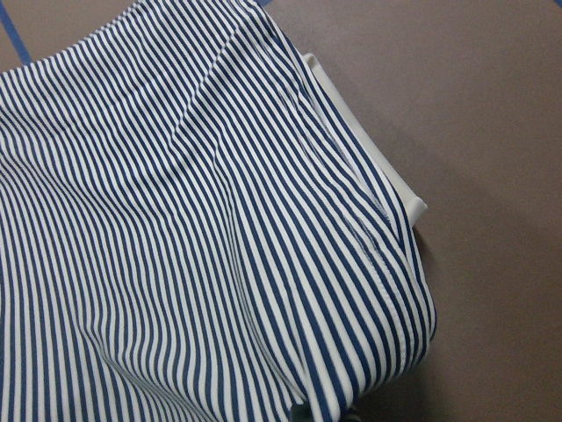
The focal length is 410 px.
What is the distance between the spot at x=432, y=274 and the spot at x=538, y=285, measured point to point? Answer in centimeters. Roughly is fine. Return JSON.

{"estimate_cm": 7}

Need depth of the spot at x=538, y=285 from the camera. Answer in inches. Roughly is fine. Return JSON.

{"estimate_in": 11}

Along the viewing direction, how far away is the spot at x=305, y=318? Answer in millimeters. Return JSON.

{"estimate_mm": 207}

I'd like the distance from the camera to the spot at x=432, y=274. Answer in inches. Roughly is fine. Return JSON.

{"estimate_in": 11}

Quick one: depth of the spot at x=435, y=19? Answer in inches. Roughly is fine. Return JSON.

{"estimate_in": 13}

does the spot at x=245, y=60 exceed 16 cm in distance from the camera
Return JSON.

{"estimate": true}

